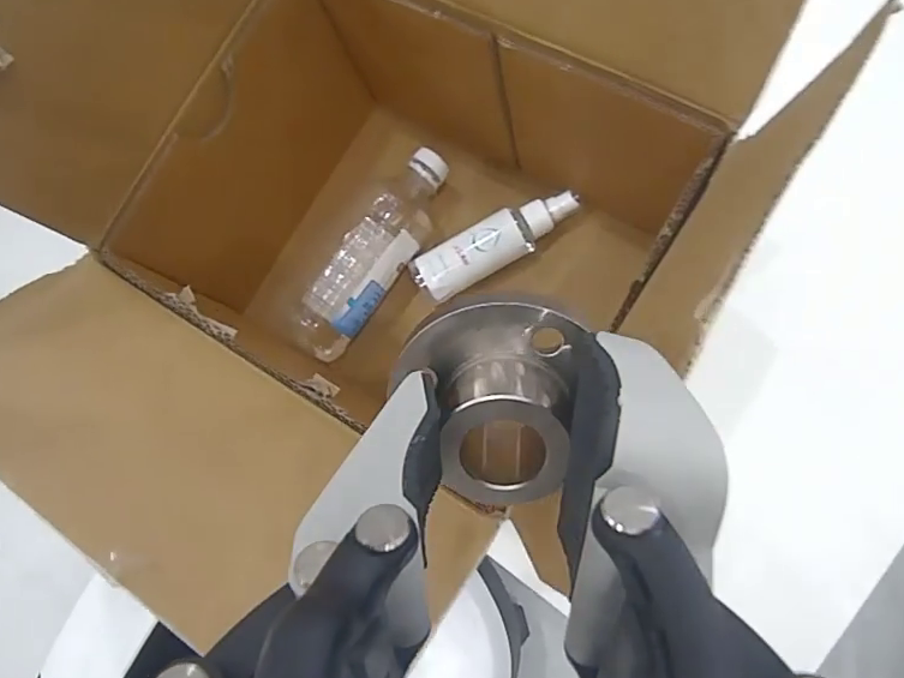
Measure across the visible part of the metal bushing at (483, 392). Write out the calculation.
Physical size ≈ 4.7 cm
Edge pixels: (468, 498), (497, 297)
Size in the image = √((497 − 468)² + (498 − 297)²) = 203 px
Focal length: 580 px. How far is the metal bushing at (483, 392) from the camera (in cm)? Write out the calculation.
Depth = focal length × physical size ÷ size in the image = 580 × 4.7 ÷ 203 = 13.4 cm
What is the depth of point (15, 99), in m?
0.277
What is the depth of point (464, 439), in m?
0.129
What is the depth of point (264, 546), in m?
0.260
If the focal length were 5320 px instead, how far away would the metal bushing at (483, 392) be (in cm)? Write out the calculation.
Depth = focal length × physical size ÷ size in the image = 5320 × 4.7 ÷ 203 = 123.2 cm
